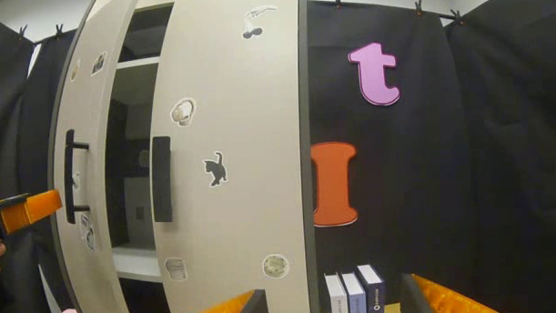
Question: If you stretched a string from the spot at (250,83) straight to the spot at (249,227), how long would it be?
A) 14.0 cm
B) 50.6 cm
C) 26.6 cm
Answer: C)

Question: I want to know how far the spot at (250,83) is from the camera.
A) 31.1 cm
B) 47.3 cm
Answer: B)

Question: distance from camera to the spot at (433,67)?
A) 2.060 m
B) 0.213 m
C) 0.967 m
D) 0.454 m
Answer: C)

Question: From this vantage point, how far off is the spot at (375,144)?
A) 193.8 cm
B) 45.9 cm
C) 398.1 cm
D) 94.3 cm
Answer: D)

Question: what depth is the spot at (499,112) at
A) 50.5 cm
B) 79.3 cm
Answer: B)

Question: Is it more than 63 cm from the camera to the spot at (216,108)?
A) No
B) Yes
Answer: A)

